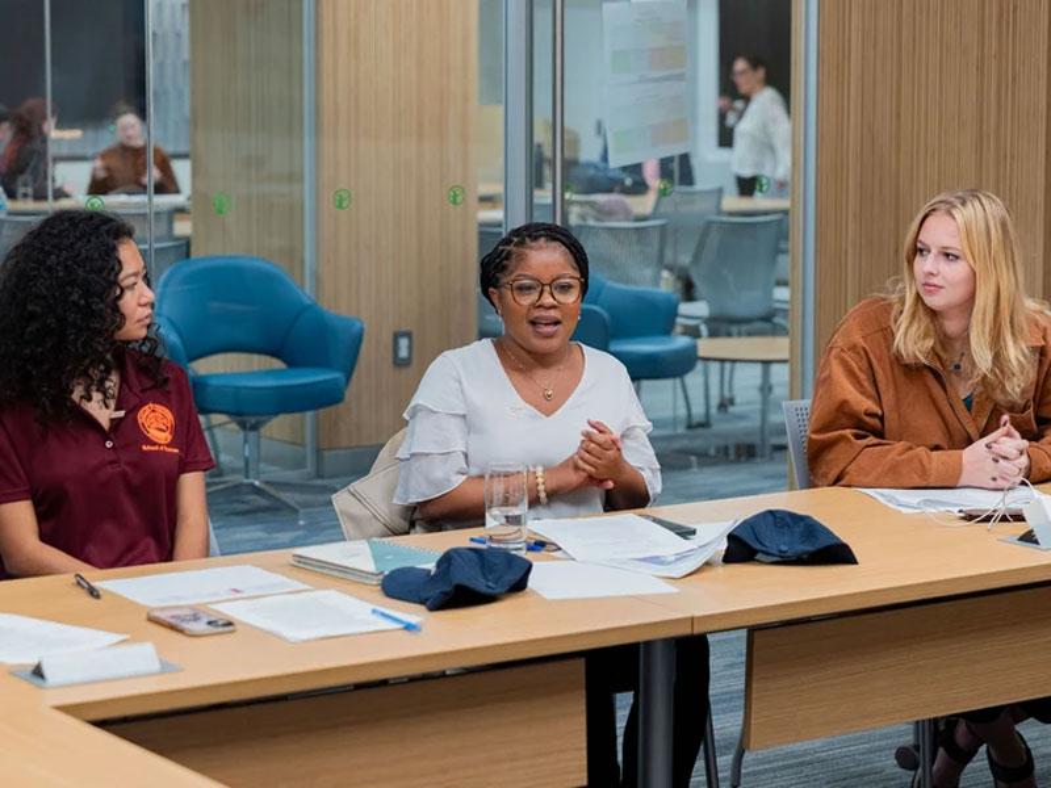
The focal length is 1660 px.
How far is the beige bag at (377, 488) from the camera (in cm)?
346.3
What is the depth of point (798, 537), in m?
2.920
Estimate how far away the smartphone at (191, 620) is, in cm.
245.1
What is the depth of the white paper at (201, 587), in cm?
271.1
